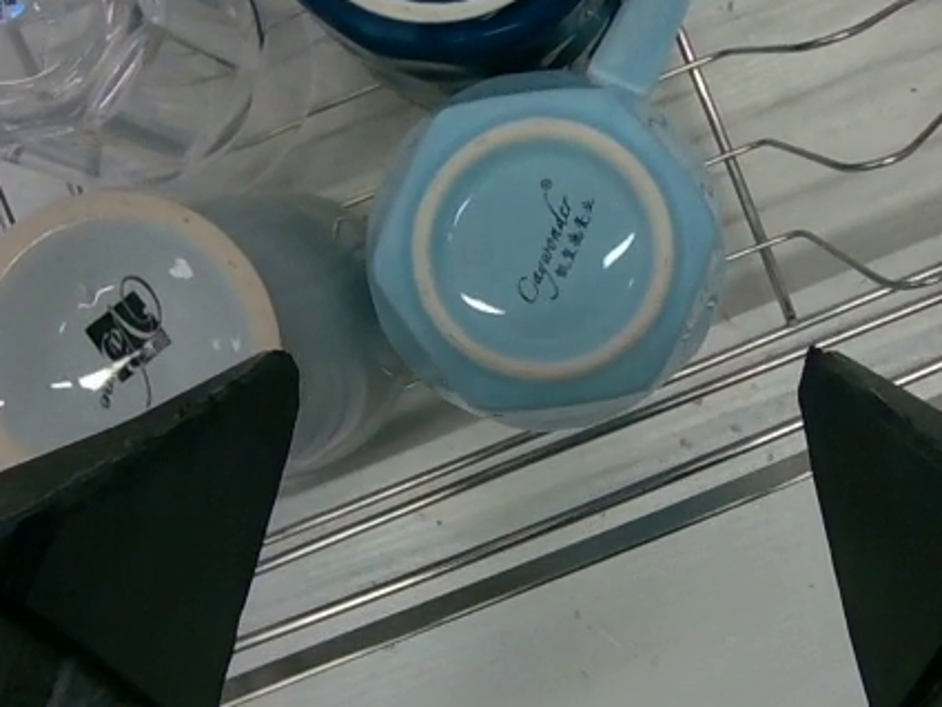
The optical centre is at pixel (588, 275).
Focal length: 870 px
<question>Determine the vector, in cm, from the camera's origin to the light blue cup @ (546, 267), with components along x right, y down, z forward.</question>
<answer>(-0.8, -0.1, 15.6)</answer>
